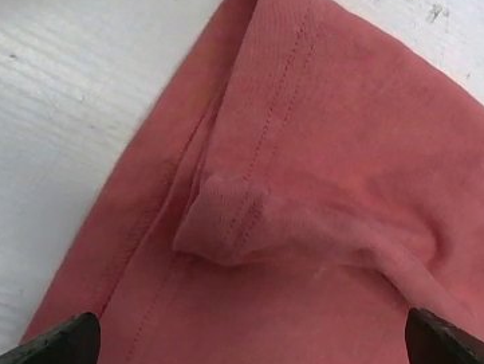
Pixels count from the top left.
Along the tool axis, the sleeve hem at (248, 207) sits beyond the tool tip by 4.5 centimetres.
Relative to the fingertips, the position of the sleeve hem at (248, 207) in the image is higher.
